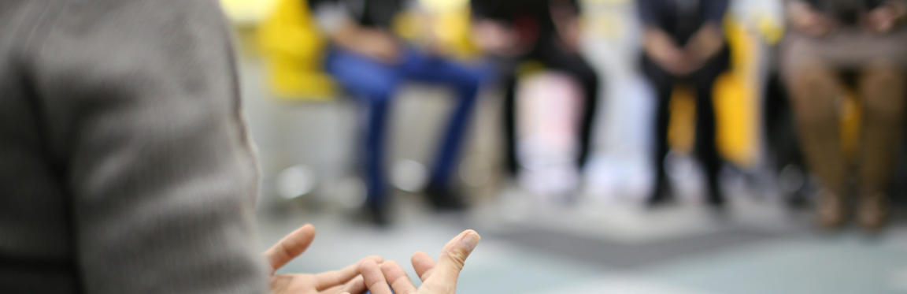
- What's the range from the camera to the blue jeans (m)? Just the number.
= 2.92
